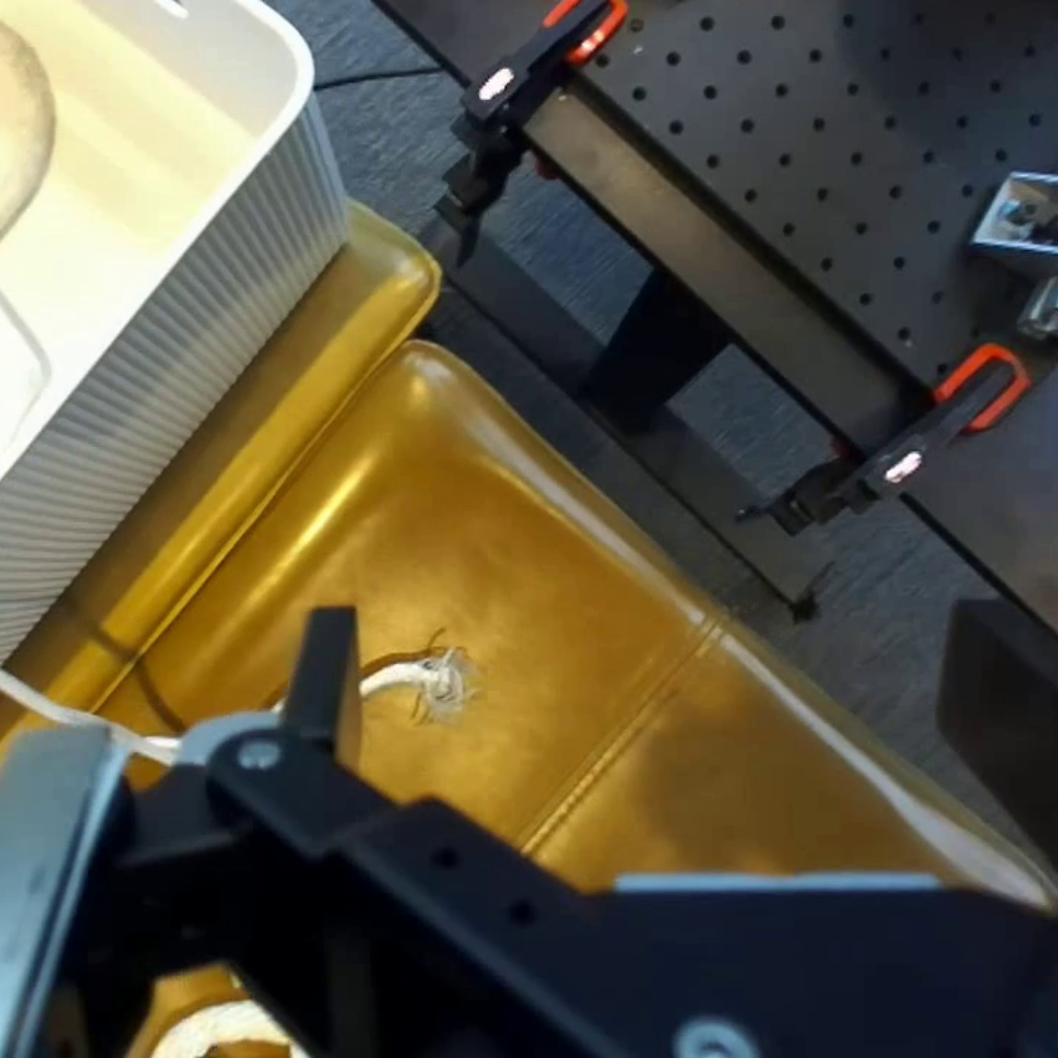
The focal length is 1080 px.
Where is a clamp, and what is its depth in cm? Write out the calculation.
Pixel: (983, 387)
Opposite edges: (782, 527), (1021, 363)
Size in the image = √((1021 - 782)² + (527 - 363)²) = 290 px
Physical size ≈ 14.9 cm
Distance from the camera = focal length × physical size / size in the image = 1080 × 14.9 / 290 = 55.5 cm
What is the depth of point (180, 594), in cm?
56.6
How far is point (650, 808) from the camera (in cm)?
57.0
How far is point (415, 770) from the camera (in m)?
0.57
